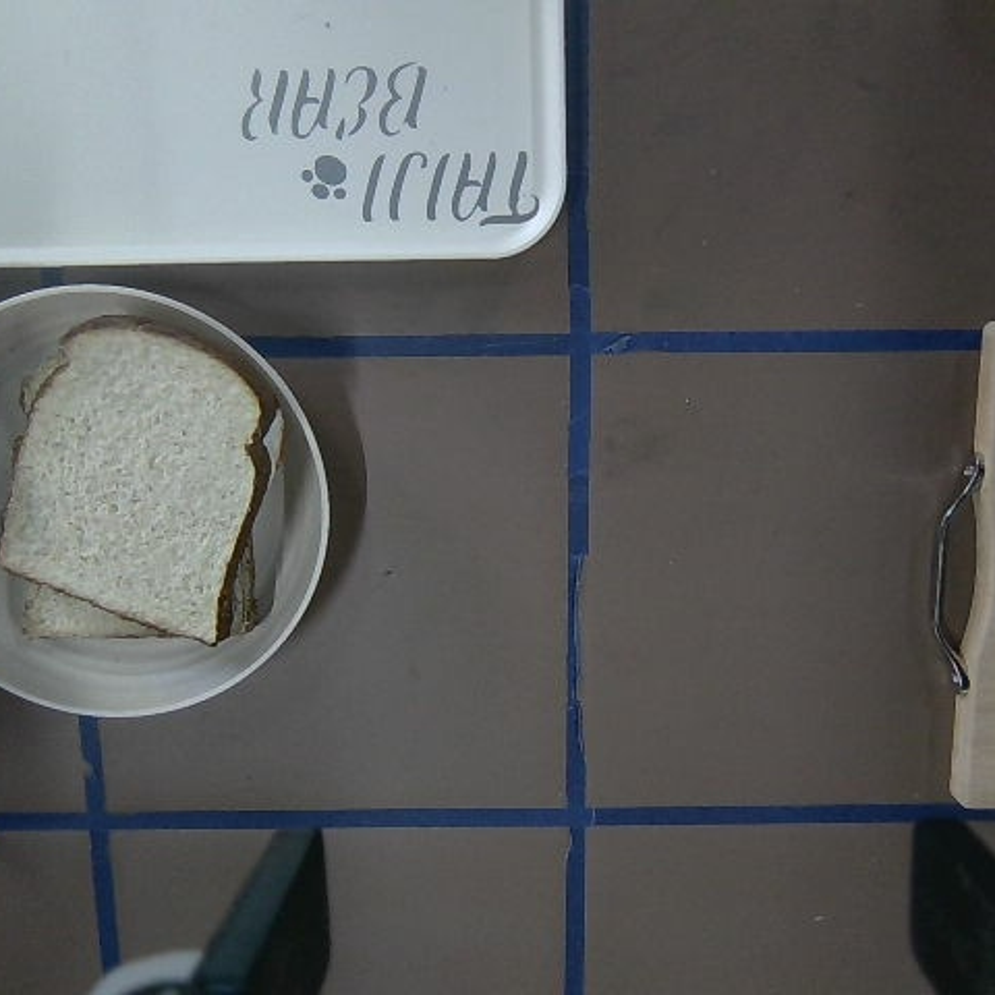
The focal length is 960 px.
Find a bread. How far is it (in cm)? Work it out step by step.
Position in the image: (144, 465)
Endpoints: (105, 608), (173, 335)
Size in pixels = sqrt((173 - 105)^2 + (608 - 335)^2) = 281 px
Actual size ≈ 13.1 cm
Distance = focal length * actual size / size in pixels = 960 * 13.1 / 281 = 44.8 cm
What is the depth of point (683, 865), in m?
0.495
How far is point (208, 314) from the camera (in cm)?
44.6
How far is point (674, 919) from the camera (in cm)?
50.0
